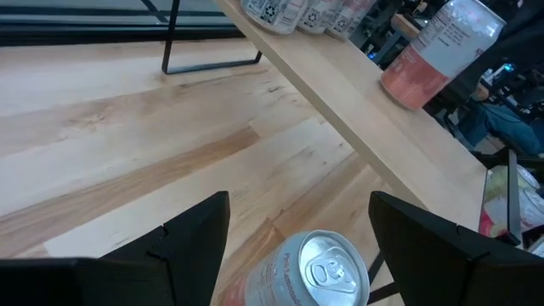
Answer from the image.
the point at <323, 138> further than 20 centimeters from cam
Yes.

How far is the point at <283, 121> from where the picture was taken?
46.3 centimeters.

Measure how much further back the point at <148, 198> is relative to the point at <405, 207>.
19.0 centimeters.

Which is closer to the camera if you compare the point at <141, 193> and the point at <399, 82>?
The point at <141, 193>.

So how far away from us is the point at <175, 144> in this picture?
33.1 centimeters.

